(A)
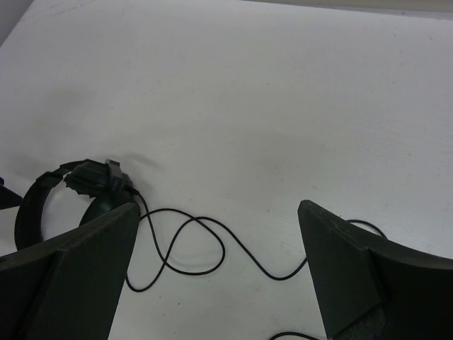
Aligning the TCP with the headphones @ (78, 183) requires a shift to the left.
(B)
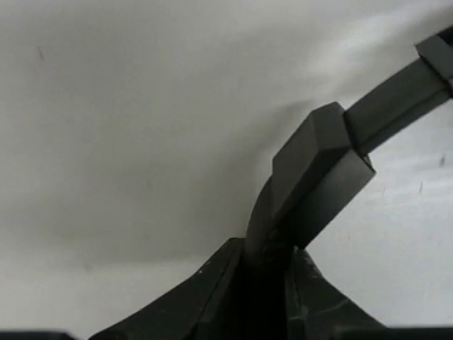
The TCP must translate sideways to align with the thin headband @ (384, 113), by 3 centimetres to the right.
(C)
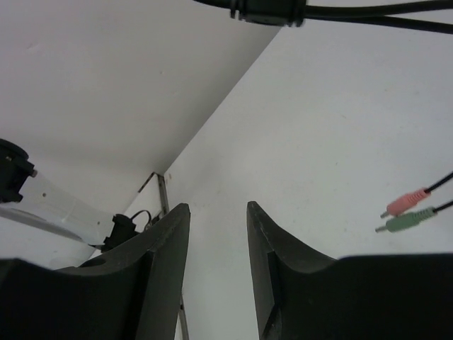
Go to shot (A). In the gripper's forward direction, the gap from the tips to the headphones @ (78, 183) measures 15 centimetres.
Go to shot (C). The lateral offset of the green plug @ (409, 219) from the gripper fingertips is 19 centimetres to the right.
